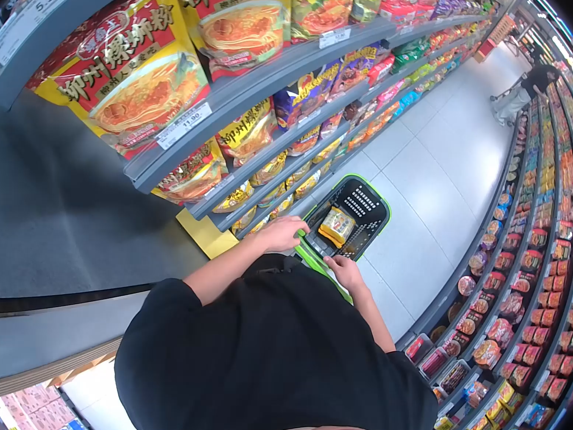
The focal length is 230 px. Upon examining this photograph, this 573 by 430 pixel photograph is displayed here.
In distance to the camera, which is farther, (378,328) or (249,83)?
(378,328)

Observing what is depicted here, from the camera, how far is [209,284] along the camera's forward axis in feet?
1.447

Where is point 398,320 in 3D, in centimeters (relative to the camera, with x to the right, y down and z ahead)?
(91.4, 84.3, 152.1)

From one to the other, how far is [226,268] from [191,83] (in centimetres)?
38.1

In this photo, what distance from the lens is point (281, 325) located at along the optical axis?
0.270 metres

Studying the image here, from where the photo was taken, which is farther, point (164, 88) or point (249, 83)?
point (249, 83)

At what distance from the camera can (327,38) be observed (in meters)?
0.363

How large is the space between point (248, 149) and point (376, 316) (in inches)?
21.79

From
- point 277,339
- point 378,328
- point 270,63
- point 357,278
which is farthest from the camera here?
point 357,278

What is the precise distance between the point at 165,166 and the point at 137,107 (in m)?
0.125

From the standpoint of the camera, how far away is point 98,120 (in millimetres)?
205

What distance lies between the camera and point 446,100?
1955 millimetres

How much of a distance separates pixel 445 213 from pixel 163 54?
226.9 cm

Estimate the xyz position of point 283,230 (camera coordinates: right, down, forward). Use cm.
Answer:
(-0.7, 4.0, 58.0)

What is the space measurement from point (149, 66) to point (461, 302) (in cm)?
230.0

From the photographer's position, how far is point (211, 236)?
113.6 cm

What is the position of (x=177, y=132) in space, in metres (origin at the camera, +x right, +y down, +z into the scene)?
(-0.177, -0.136, 0.322)

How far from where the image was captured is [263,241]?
54.5 cm

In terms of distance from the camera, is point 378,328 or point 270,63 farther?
point 378,328

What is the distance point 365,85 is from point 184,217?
1055mm

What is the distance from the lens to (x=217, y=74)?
348mm

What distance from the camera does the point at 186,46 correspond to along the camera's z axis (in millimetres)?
234

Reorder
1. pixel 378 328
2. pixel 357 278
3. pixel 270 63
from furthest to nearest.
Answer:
1. pixel 357 278
2. pixel 378 328
3. pixel 270 63
